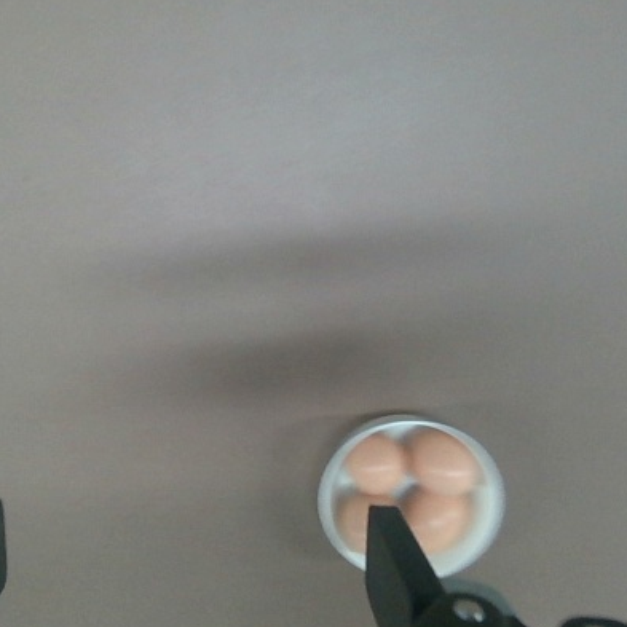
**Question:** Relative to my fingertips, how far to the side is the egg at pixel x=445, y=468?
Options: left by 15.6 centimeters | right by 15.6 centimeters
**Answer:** right by 15.6 centimeters

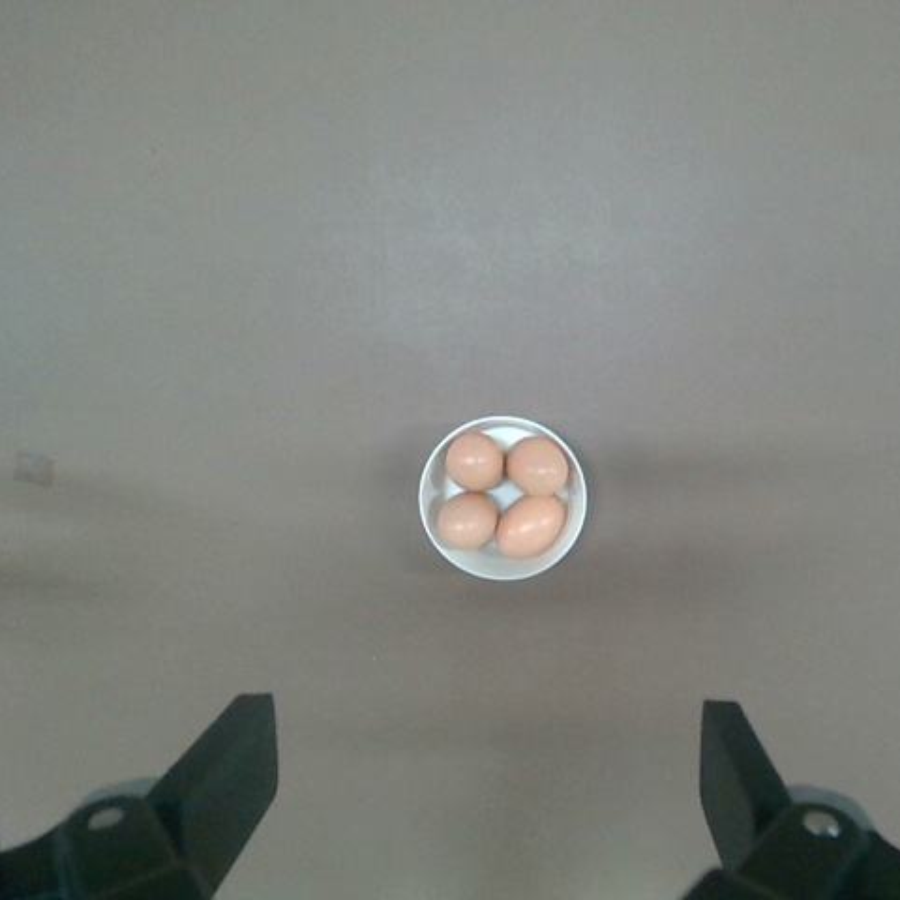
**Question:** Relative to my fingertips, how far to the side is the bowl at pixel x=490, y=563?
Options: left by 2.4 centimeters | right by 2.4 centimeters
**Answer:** left by 2.4 centimeters

